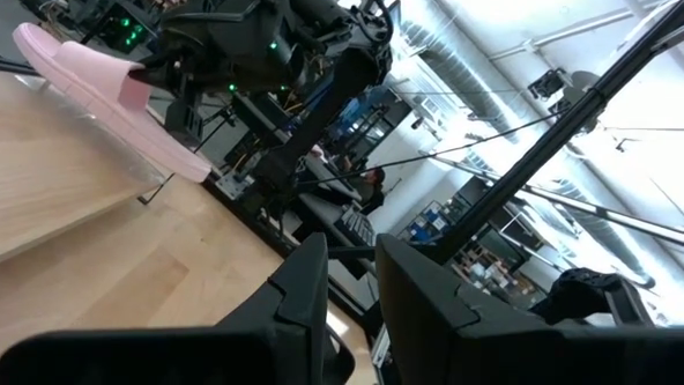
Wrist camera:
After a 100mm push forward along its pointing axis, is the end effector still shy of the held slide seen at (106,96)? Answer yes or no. Yes
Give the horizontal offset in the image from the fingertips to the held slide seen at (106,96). 251mm left
